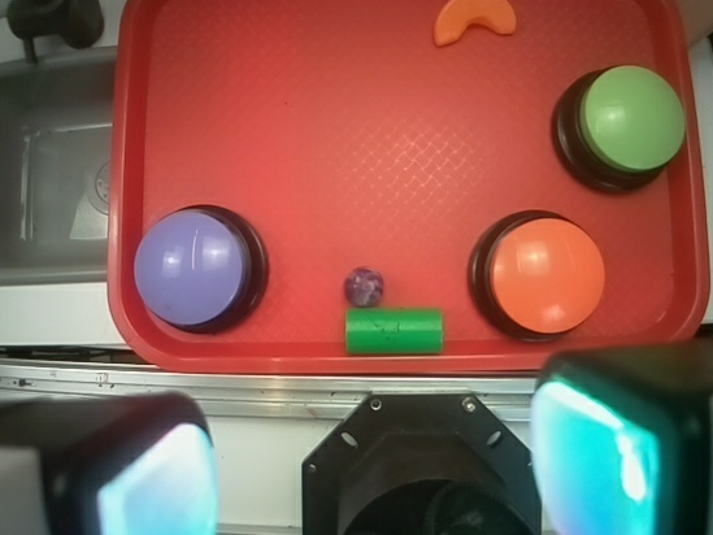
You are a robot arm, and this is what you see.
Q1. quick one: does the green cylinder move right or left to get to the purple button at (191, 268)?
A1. Left

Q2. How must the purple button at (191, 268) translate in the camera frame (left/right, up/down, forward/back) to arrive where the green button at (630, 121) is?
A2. Right: 27.5 cm, up: 9.5 cm, forward: 1.4 cm

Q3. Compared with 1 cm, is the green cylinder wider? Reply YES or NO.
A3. YES

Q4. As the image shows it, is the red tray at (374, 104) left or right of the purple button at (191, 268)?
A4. Right

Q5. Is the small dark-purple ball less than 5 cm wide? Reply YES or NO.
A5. YES

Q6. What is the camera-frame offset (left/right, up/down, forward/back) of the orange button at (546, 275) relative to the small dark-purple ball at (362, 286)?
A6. Right: 11.1 cm, up: 0.7 cm, back: 1.6 cm

